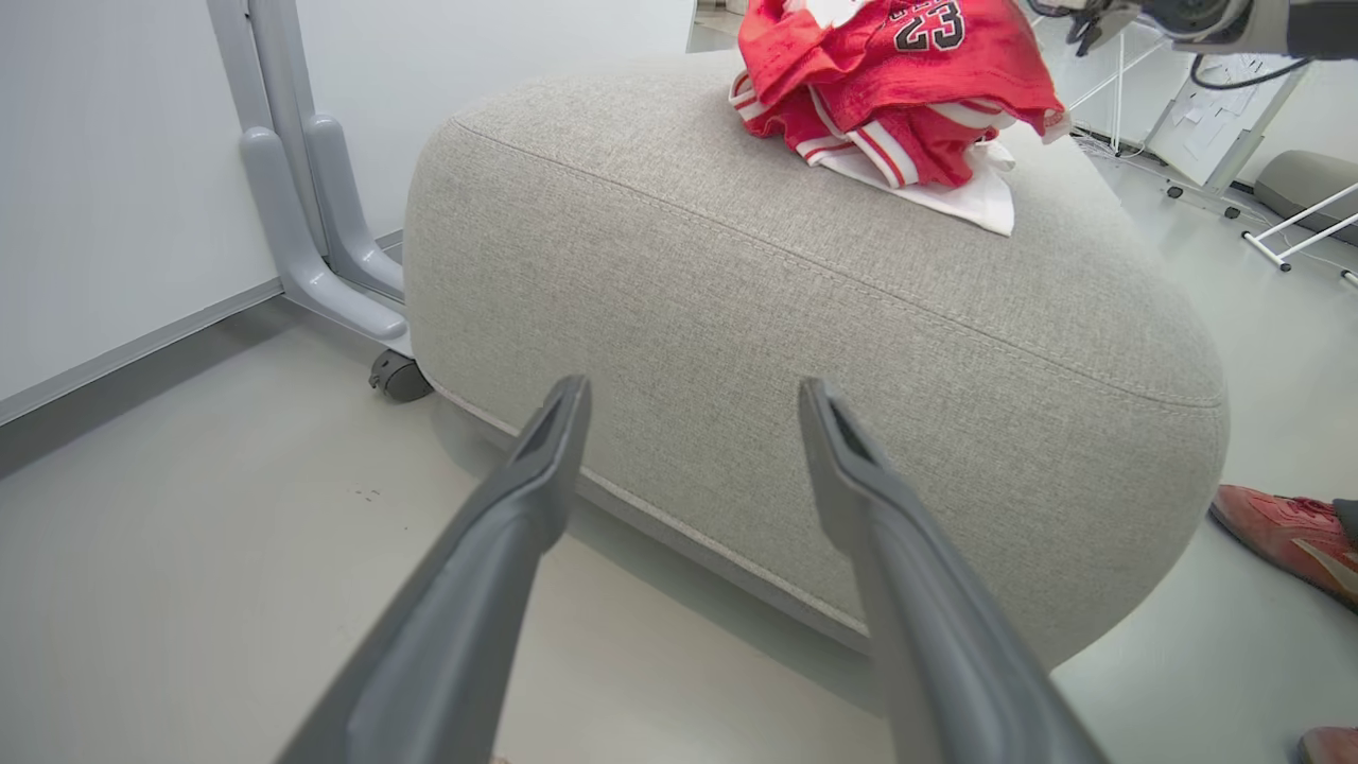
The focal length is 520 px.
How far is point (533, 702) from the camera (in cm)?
36.8
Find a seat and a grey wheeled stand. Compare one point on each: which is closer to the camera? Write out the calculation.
Seat: at (805, 317), depth ≈ 26.8 cm
Grey wheeled stand: at (317, 211), depth ≈ 55.5 cm
Comparison: 26.8 < 55.5
Closer: seat
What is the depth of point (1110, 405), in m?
0.24
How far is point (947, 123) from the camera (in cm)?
27.2
